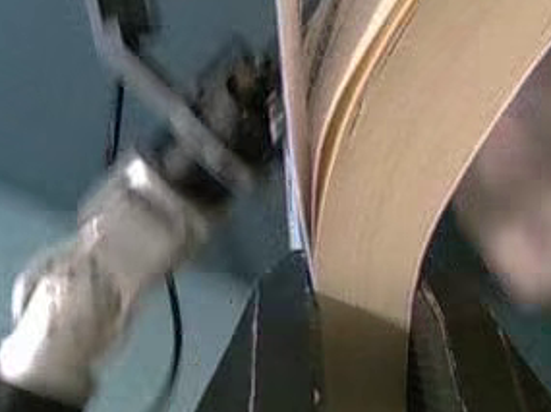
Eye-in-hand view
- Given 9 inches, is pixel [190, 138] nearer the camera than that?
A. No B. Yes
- A
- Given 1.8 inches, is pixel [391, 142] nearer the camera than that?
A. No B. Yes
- A
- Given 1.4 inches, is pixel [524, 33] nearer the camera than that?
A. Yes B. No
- B
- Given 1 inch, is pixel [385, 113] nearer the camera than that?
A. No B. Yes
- A
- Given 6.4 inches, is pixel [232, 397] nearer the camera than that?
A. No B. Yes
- B
